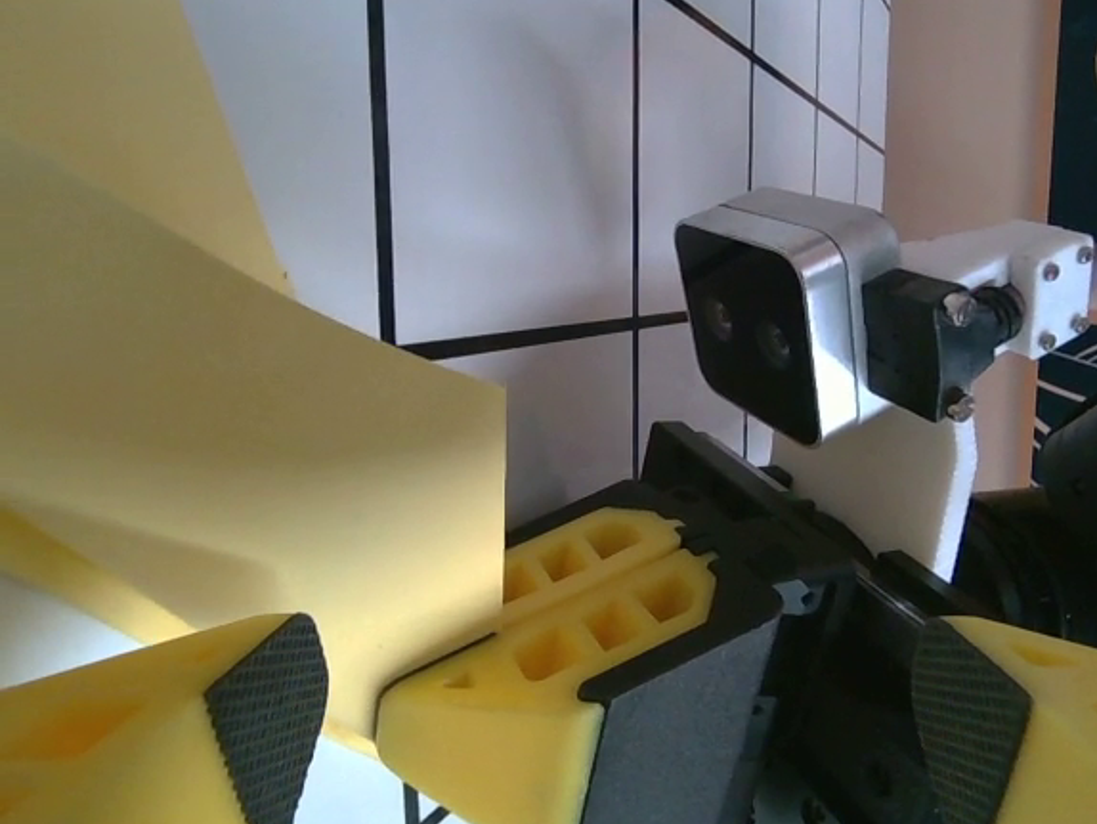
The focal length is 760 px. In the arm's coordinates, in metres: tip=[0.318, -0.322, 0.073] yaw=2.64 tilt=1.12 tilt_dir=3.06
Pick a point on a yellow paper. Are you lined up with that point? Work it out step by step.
Yellow paper: pixel (249, 457)
Going straight down, the gripper lands at: (338, 583)
Offset right in the picture ≈ -0.013 m
Offset up in the picture ≈ 0.021 m
Picture right, in the arm's axes = (cos(yaw), sin(yaw)) = (cos(2.64), sin(2.64)) = (-0.877, 0.481)
Picture up, in the arm's axes = (-sin(yaw), cos(yaw)) = (-0.481, -0.877)
Move = offset right × picture right + offset up × picture up = -0.013 × (-0.877, 0.481) + 0.021 × (-0.481, -0.877) = (0.001, -0.025) m
Target = tip + move = (0.318, -0.322) + (0.001, -0.025) = (0.319, -0.347) m
Distance to move = √(0.001² + (-0.025)²) = 0.025 m
Lined up (within 0.02 m)? 0.025 ≥ 0.02, so no
